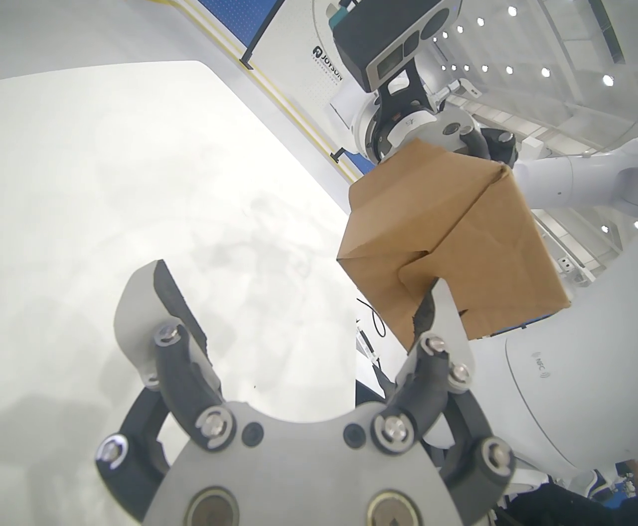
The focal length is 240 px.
Query: Between pixel 407,196 and pixel 531,104, which is nearer the lens?
Result: pixel 407,196
Query: Now find how far pixel 437,363 is from pixel 407,196. Use cm. Leave out the unit.
Result: 8.6
Query: Range to pixel 437,363? Use cm. Leave out the unit.
Result: 7.6
Query: Which is the more distant of pixel 533,134 and pixel 471,289?
Result: pixel 533,134
Query: Please compute the straight-line distance between pixel 533,134 and pixel 477,79. Use cm. Leave out the unit.
Result: 185.0
